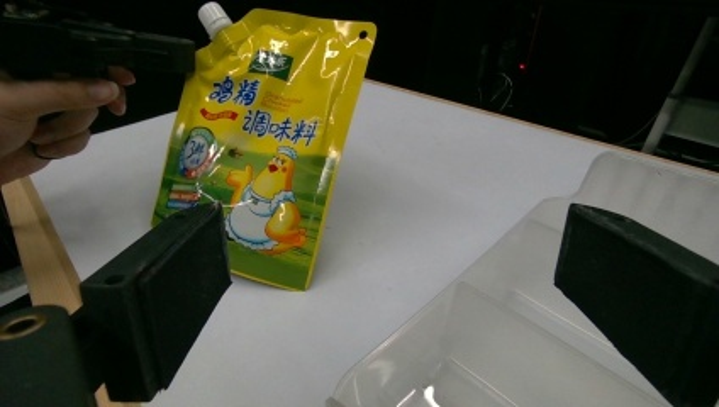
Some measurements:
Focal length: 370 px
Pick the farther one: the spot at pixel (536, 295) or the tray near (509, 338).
The spot at pixel (536, 295)
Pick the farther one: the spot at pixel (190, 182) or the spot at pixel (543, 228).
The spot at pixel (190, 182)
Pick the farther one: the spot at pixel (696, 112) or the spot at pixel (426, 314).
The spot at pixel (696, 112)
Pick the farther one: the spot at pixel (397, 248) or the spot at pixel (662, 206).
The spot at pixel (397, 248)
